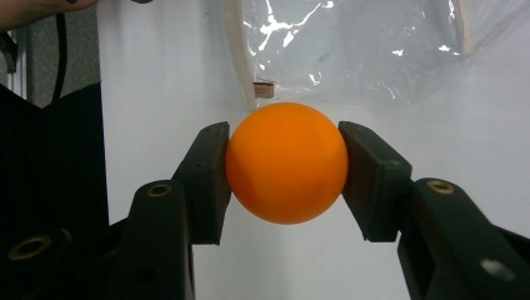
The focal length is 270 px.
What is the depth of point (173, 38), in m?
0.30
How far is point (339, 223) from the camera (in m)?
0.26
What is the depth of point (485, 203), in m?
0.25
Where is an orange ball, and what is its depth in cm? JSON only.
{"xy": [285, 153], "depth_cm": 8.9}
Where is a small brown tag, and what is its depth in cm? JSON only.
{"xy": [264, 89], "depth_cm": 23.5}
